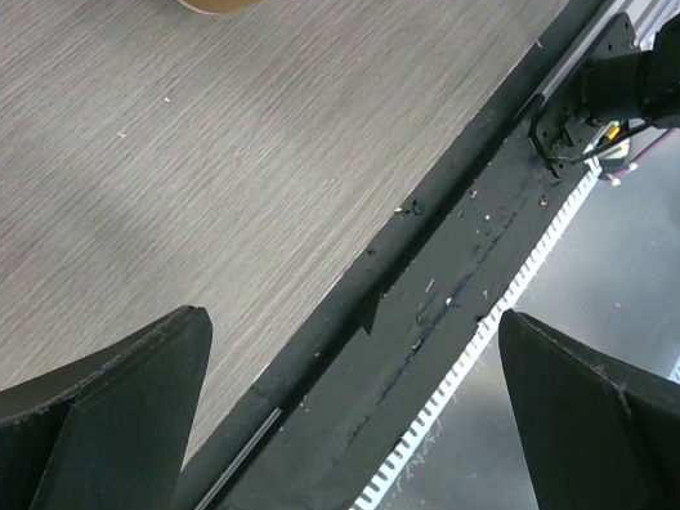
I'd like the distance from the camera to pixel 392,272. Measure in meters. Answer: 0.424m
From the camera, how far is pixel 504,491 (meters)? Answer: 0.518m
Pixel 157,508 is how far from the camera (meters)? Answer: 0.113m
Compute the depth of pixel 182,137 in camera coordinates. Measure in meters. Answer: 0.318m
